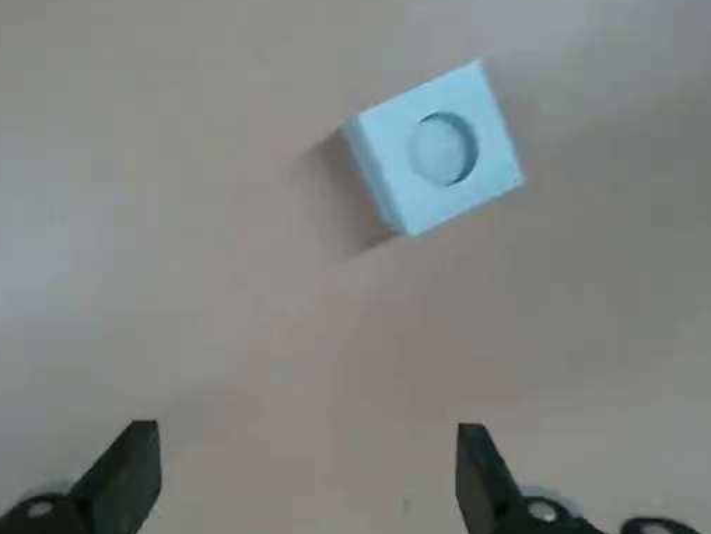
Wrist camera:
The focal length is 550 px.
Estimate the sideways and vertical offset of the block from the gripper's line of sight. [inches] 2.6 inches to the right; 3.7 inches up
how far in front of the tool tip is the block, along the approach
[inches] 8.8 inches
